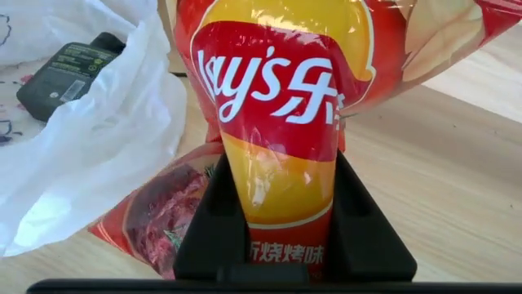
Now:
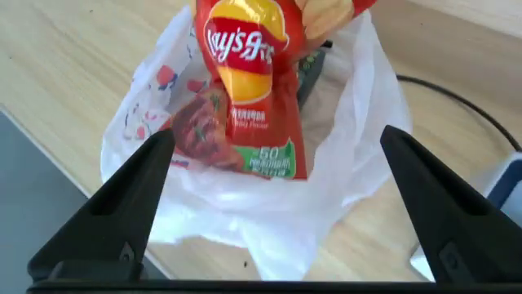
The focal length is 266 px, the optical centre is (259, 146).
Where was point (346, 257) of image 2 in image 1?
[109, 265]
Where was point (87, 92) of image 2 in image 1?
out of view
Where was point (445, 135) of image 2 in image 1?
hidden
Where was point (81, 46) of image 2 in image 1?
out of view
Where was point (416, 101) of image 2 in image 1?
hidden
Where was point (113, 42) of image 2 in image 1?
out of view
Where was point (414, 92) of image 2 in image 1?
hidden
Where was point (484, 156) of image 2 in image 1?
hidden
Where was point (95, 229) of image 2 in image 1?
on the gripper
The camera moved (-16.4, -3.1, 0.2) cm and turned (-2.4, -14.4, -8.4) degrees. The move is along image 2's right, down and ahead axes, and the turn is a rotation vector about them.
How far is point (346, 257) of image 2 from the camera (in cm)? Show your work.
In image 1: (109, 265)
Lens distortion: small
Without the rotation = (109, 265) rotated by (2.4, 14.4, 8.4) degrees = (176, 225)
Shift in x = 176 − 346 = -170 px
Pixels from centre = 176 − 259 = -83 px
Depth = (focal length × move right − pixels from centre × move ahead) / shift = (266 × (-16.4) − (-83) × 0.2) / (-170) = (-4362.4 − (-16.6)) / (-170) = -4345.8 / (-170) = 25.6 cm
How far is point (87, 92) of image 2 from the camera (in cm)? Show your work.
In image 1: out of view, so can't triangulate
Depth by eye ≈ 33.8 cm
